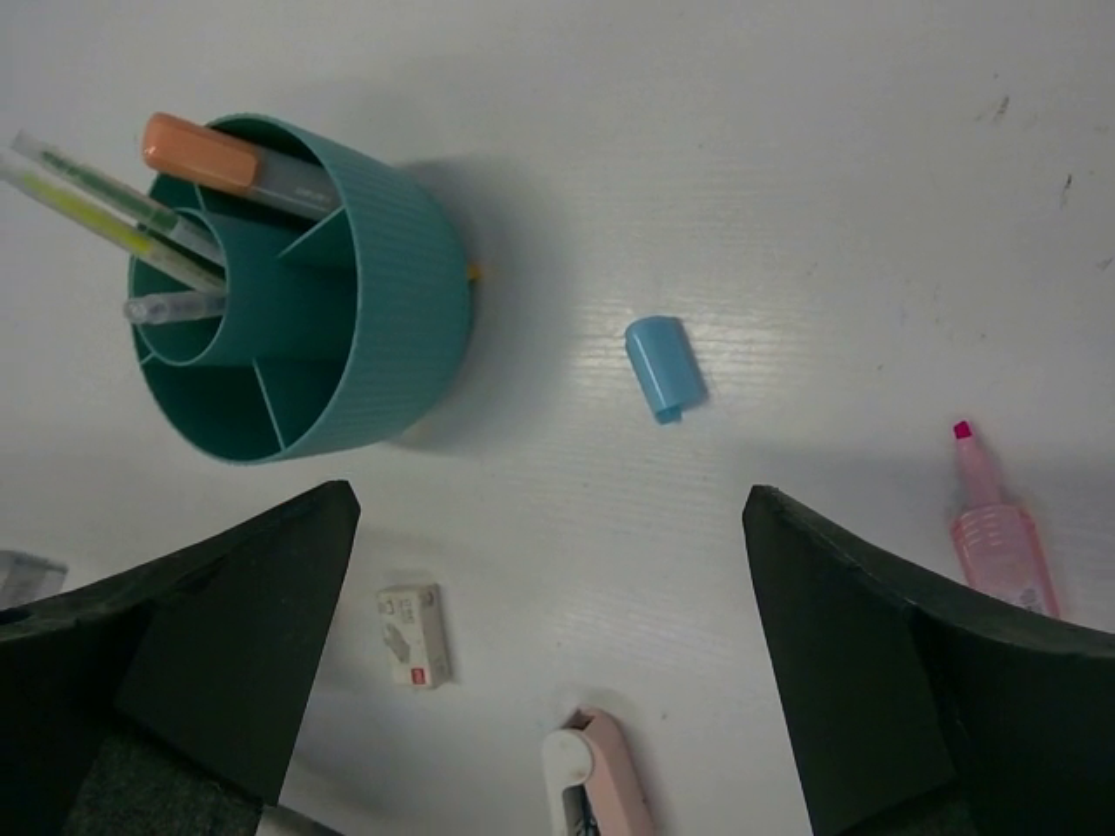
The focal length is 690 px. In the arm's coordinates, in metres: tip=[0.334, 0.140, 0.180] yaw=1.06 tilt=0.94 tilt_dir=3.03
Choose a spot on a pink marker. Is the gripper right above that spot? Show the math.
Pink marker: at (997, 544)
Spot straight below the gripper: (739, 448)
Gap right in the picture ≈ 0.095 m
Gap up in the picture ≈ -0.030 m
Picture right, in the arm's axes = (cos(yaw), sin(yaw)) = (cos(1.06), sin(1.06)) = (0.489, 0.872)
Picture up, in the arm's axes = (-sin(yaw), cos(yaw)) = (-0.872, 0.489)
Move = gap right * picture right + gap up * picture up = 0.095 * (0.489, 0.872) + (-0.030) * (-0.872, 0.489) = (0.073, 0.068) m
New position = tip + move = (0.334, 0.140) + (0.073, 0.068) = (0.407, 0.208) m
Distance to move = sqrt(0.073^2 + 0.068^2) = 0.100 m
Lined up (within 0.02 m)? 0.100 >= 0.02, so no
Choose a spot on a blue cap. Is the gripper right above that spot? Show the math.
Blue cap: at (659, 352)
Spot straight below the gripper: (739, 448)
Gap right in the picture ≈ -0.029 m
Gap up in the picture ≈ 0.040 m
Picture right, in the arm's axes = (cos(yaw), sin(yaw)) = (cos(1.06), sin(1.06)) = (0.489, 0.872)
Picture up, in the arm's axes = (-sin(yaw), cos(yaw)) = (-0.872, 0.489)
Move = gap right * picture right + gap up * picture up = -0.029 * (0.489, 0.872) + 0.040 * (-0.872, 0.489) = (-0.049, -0.006) m
New position = tip + move = (0.334, 0.140) + (-0.049, -0.006) = (0.285, 0.134) m
Distance to move = sqrt((-0.049)^2 + (-0.006)^2) = 0.049 m
Lined up (within 0.02 m)? 0.049 >= 0.02, so no
